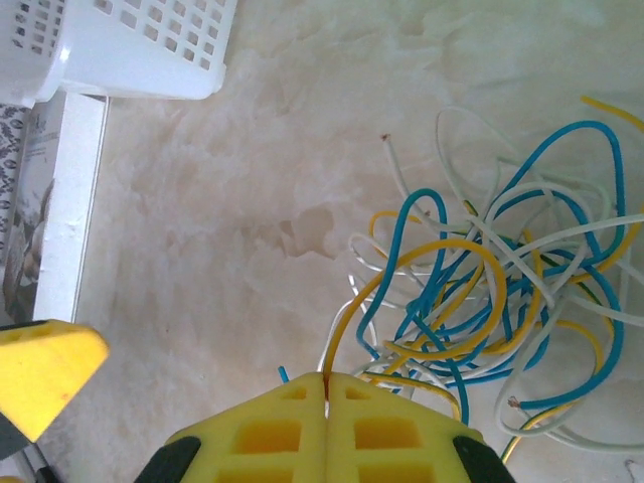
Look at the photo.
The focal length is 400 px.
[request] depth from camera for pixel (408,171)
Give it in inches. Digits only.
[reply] 6.8
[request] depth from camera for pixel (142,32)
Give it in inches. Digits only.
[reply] 8.5
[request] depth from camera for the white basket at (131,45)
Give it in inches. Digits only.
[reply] 8.4
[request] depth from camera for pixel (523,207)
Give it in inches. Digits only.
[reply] 5.5
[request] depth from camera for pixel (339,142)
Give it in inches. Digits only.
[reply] 8.0
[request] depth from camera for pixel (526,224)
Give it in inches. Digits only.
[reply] 5.5
